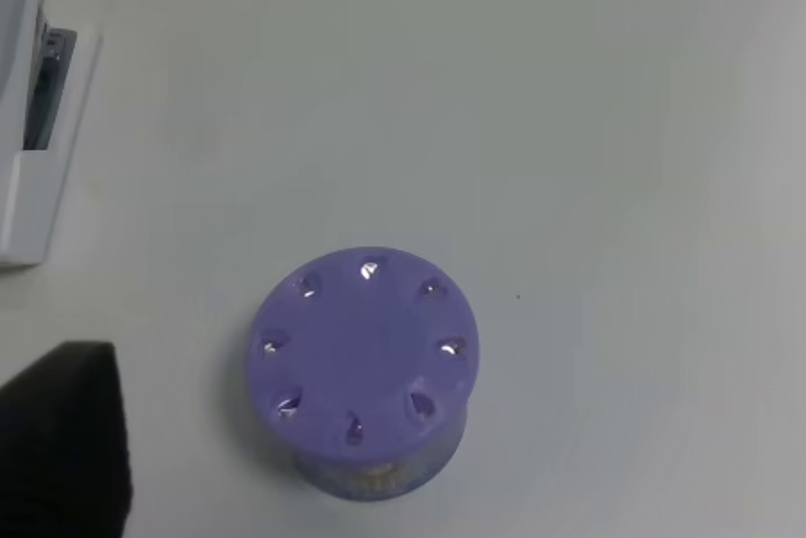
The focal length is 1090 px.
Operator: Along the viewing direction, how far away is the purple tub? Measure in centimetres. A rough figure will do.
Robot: Approx. 35 cm.
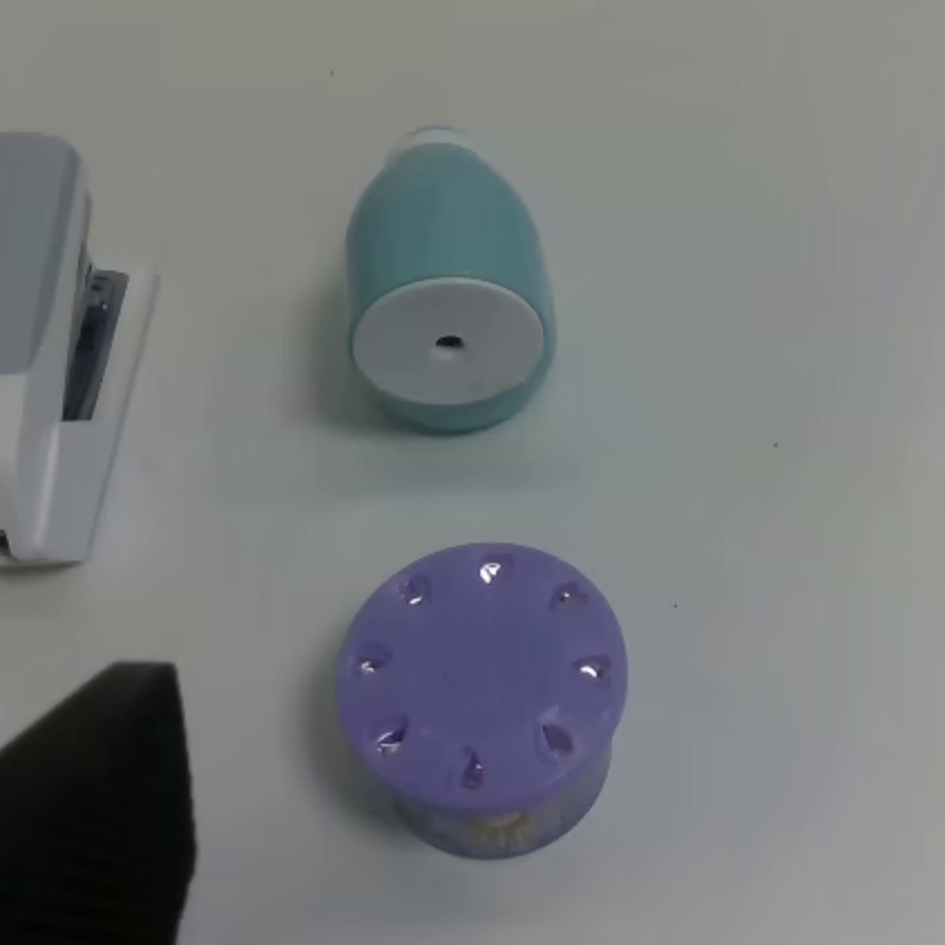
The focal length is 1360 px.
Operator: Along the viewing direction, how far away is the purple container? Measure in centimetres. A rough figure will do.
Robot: Approx. 35 cm.
